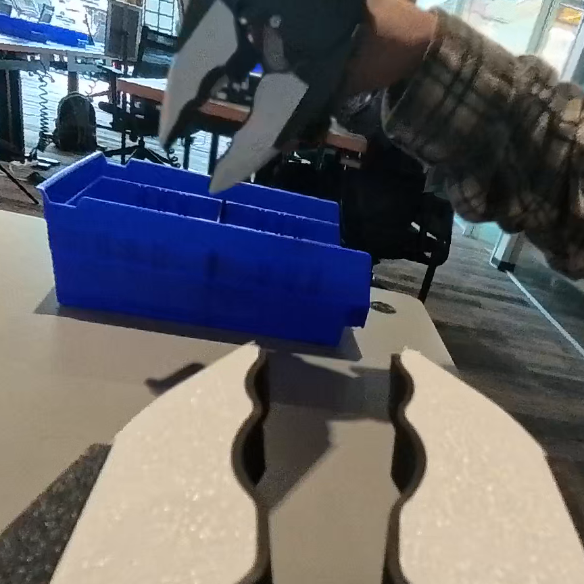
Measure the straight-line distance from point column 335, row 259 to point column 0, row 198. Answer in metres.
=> 3.292 metres
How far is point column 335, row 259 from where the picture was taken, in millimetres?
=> 503 millimetres
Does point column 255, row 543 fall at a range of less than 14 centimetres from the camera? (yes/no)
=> yes
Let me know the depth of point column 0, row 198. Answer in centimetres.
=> 332.6 centimetres
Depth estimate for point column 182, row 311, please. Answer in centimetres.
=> 52.6 centimetres
